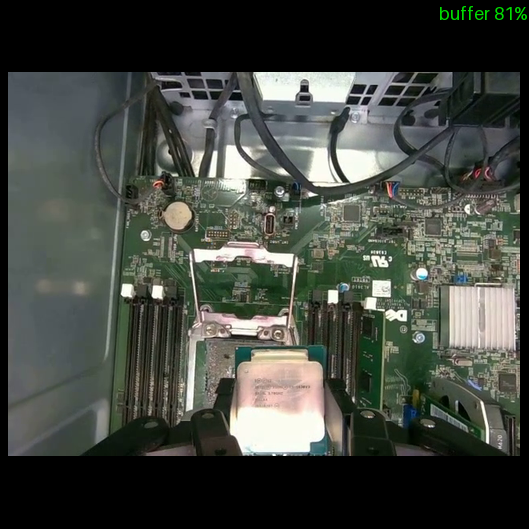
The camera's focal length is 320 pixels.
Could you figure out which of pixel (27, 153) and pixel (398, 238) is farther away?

Pixel (398, 238)

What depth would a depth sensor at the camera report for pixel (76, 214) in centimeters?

17.3 cm

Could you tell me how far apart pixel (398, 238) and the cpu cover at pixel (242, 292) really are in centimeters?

11.7 cm

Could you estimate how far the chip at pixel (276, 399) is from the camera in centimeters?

15.4 cm

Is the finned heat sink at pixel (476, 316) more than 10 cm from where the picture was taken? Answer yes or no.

Yes

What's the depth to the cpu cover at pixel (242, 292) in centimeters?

22.3 cm

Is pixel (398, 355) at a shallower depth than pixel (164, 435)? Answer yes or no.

No

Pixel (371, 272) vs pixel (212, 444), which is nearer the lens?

Pixel (212, 444)

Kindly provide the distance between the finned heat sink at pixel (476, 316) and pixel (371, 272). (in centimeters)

7.3 cm

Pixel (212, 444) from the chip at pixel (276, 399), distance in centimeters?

6.8 cm

